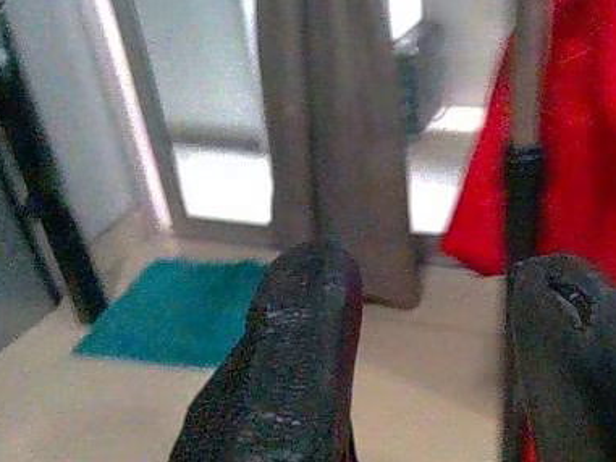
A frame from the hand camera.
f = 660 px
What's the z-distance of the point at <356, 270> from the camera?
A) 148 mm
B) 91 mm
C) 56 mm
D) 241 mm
B

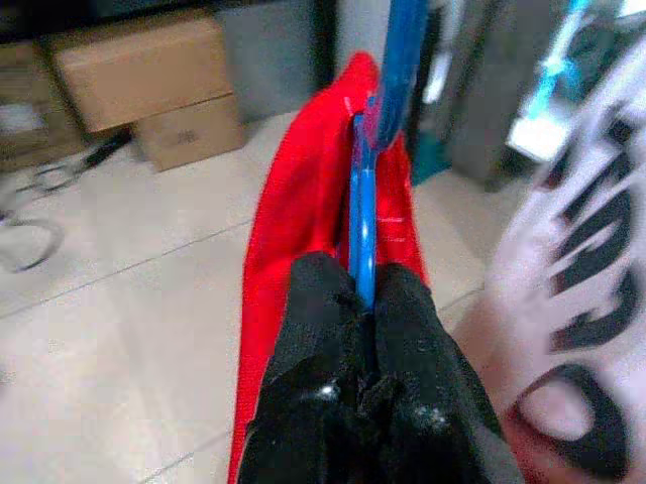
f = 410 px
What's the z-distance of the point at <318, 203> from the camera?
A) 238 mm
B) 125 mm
B

